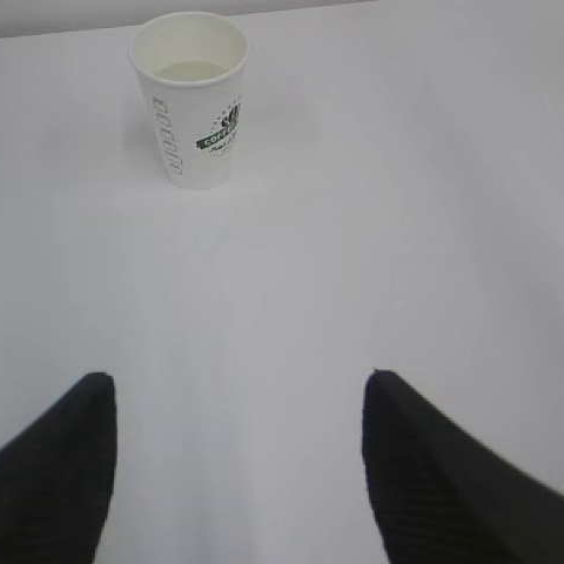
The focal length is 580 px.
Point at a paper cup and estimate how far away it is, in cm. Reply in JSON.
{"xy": [190, 99], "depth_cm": 40.2}
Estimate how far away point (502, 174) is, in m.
0.495
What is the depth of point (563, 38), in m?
0.616
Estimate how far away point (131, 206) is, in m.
0.480
